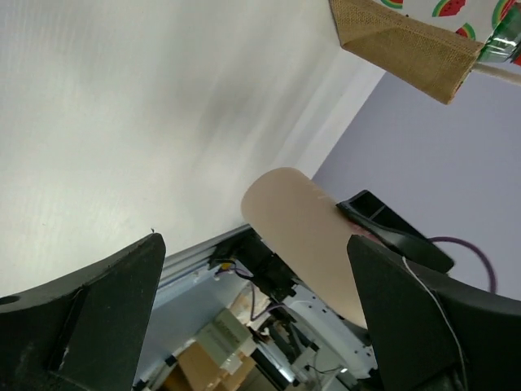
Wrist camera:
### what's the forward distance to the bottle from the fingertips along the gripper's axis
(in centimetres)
23.7 cm

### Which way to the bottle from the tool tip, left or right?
right

